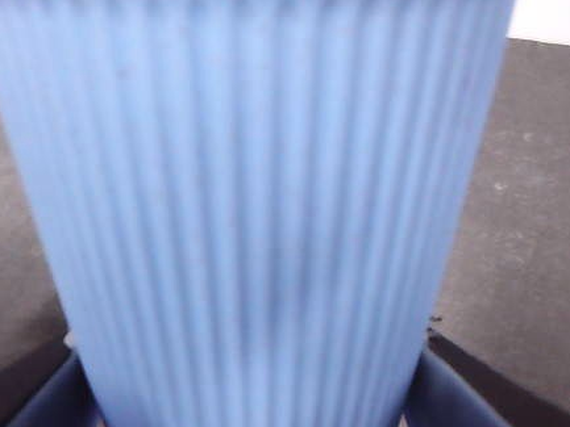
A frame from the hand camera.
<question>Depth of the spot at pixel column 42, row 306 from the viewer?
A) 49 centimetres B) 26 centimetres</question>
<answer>A) 49 centimetres</answer>
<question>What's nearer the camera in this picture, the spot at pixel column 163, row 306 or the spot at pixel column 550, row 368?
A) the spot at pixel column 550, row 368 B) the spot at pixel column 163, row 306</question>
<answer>B) the spot at pixel column 163, row 306</answer>
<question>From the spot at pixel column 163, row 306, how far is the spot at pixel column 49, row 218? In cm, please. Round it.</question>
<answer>2 centimetres.</answer>
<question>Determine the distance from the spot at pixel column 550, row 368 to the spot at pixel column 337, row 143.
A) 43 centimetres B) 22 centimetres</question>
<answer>A) 43 centimetres</answer>
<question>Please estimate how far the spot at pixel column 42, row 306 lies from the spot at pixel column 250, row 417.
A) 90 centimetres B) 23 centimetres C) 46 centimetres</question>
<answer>C) 46 centimetres</answer>
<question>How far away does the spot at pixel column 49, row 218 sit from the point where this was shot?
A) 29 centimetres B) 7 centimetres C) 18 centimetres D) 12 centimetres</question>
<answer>B) 7 centimetres</answer>
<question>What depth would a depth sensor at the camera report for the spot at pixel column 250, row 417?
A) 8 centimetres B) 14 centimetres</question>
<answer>A) 8 centimetres</answer>
